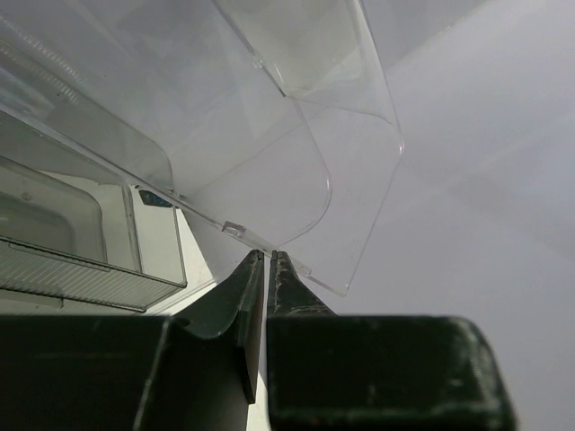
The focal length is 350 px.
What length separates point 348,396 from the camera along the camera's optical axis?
0.098 ft

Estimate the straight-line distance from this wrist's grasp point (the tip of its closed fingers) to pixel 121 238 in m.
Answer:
0.294

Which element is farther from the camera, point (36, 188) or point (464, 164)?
point (464, 164)

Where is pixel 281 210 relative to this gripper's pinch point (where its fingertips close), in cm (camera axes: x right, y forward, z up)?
(0.7, 58.6, 3.4)

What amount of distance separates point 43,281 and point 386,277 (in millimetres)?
544

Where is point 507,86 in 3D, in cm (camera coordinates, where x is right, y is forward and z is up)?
(39.8, 61.3, 23.2)

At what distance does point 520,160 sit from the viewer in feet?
1.932

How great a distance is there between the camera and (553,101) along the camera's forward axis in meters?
0.583

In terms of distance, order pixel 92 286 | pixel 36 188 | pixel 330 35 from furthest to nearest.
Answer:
1. pixel 330 35
2. pixel 36 188
3. pixel 92 286

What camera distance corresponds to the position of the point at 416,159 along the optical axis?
2.132 ft

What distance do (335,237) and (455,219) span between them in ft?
0.708

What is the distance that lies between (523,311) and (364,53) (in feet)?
1.604

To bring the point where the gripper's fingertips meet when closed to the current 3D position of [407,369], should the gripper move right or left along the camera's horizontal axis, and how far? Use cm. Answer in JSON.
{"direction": "right", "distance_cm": 1.7}

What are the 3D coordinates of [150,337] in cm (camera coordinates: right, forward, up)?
(-1.3, 3.5, -1.2)

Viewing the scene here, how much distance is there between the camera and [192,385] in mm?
50

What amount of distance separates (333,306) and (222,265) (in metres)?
0.250

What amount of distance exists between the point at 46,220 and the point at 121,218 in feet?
0.298

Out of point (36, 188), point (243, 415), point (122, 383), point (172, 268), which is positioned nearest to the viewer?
point (122, 383)

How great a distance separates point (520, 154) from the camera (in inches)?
23.23

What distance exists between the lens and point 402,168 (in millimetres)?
656

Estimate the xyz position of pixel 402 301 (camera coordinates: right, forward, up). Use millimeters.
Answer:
(220, 634, -149)

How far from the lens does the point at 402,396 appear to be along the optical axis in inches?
1.17

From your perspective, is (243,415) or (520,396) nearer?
(243,415)

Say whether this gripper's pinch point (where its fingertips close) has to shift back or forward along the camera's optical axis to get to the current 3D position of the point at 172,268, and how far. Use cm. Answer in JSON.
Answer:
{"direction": "forward", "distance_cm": 18.3}

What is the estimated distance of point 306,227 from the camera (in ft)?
2.352

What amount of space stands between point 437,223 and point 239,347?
2.045 ft

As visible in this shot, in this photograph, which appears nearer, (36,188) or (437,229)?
(36,188)
